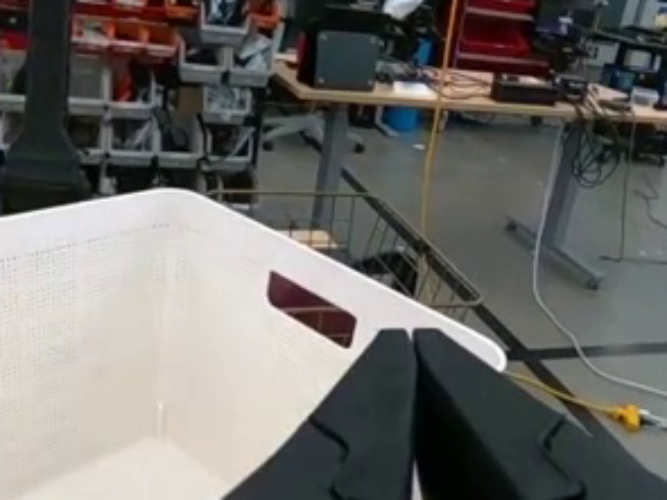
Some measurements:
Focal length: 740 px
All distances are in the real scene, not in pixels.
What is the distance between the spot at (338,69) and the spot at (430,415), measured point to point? About 2.474 m apart.
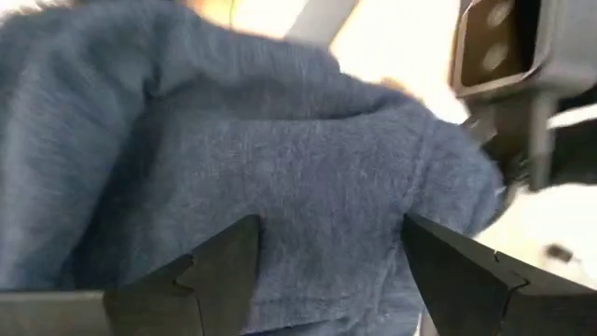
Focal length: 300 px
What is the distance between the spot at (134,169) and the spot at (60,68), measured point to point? About 0.040 m apart.
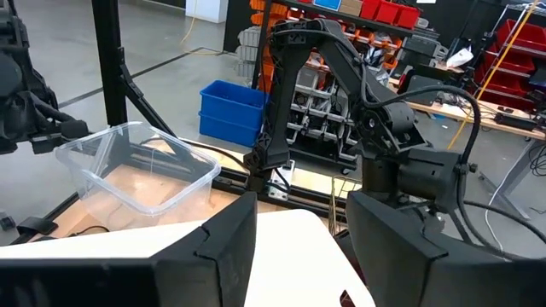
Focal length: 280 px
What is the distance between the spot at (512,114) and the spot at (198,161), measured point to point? About 2.654 m apart.
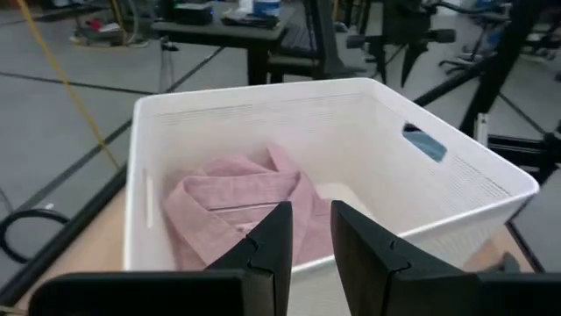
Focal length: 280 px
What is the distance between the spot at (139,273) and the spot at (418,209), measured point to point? About 0.441 m apart.
